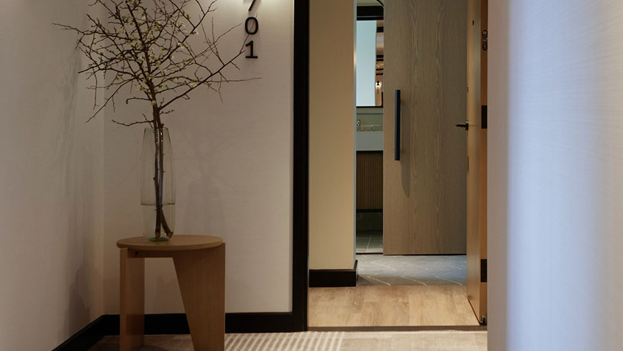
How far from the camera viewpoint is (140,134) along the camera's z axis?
480cm

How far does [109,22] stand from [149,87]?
0.49 meters

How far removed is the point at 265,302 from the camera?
15.7 ft

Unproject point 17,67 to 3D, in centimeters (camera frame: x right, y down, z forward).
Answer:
(-111, -41, 364)

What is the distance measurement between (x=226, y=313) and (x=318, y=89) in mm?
1937

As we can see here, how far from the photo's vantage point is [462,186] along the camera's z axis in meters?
7.24

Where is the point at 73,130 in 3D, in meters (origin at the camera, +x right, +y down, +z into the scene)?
(-1.07, -0.20, 4.29)

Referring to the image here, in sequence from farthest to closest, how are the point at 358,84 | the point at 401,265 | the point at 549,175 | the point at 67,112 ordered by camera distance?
the point at 358,84 → the point at 401,265 → the point at 67,112 → the point at 549,175

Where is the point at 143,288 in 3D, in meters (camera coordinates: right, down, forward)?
(-0.81, 0.55, 4.57)

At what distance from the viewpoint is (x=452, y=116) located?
7222 mm

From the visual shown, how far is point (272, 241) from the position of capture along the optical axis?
475cm

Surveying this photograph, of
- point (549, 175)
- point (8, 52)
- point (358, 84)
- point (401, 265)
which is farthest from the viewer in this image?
point (358, 84)

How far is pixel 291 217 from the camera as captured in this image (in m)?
4.76

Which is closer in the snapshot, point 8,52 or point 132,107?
point 8,52

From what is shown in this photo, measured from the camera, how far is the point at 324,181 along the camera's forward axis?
6.19 metres

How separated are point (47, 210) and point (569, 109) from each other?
2.87 m

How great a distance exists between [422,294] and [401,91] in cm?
199

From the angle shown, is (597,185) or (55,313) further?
(55,313)

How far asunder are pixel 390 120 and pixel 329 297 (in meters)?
1.90

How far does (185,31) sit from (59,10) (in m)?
0.77

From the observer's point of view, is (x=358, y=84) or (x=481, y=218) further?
(x=358, y=84)

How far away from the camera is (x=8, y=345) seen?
3539 mm

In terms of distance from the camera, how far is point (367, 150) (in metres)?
9.05
